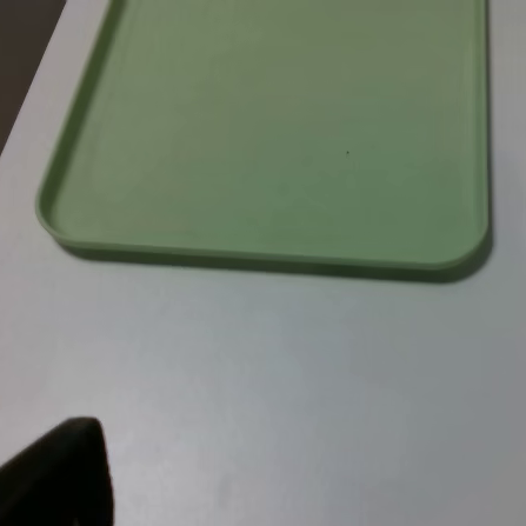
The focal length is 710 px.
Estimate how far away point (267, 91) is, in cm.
41.9
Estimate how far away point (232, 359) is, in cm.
34.2
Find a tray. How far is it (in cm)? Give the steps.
Pixel: (281, 128)
Opposite edges: (58, 141), (488, 141)
Span in pixels = 488 - 58 = 430 px
Real span ≈ 24.0 cm
Depth = focal length * real span / span in pixels = 710 * 24.0 / 430 = 39.6 cm
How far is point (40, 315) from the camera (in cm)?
35.6
